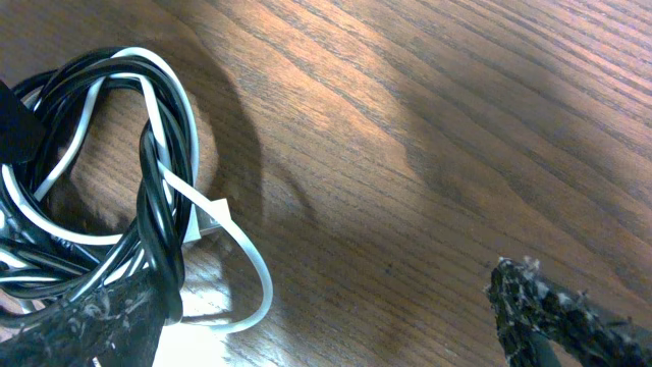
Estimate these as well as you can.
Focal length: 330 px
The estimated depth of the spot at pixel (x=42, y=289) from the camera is 0.120 meters.
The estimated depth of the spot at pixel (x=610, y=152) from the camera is 0.139 meters.
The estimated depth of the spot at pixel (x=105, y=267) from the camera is 0.114 meters.
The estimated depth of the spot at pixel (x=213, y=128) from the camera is 0.140 meters.
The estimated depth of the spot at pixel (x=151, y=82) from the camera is 0.123 meters.
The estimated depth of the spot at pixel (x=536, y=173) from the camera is 0.137 meters.
